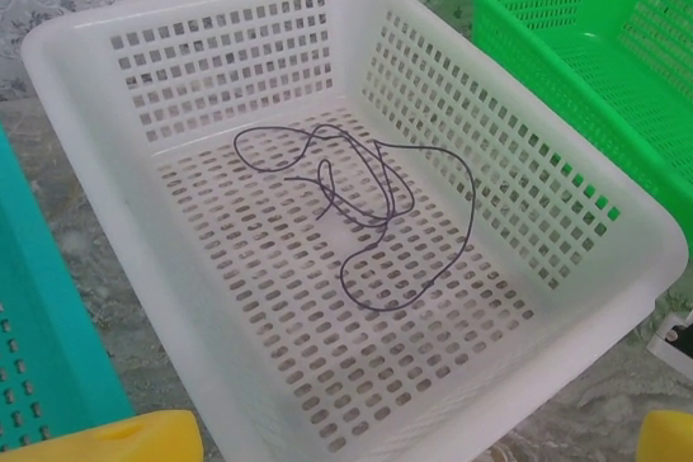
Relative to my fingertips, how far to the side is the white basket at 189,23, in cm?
left: 16.3 cm
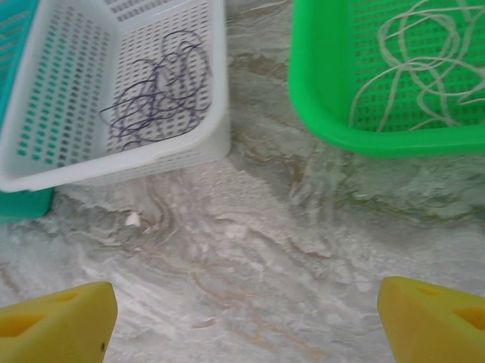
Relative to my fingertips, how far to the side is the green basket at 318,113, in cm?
right: 5.1 cm
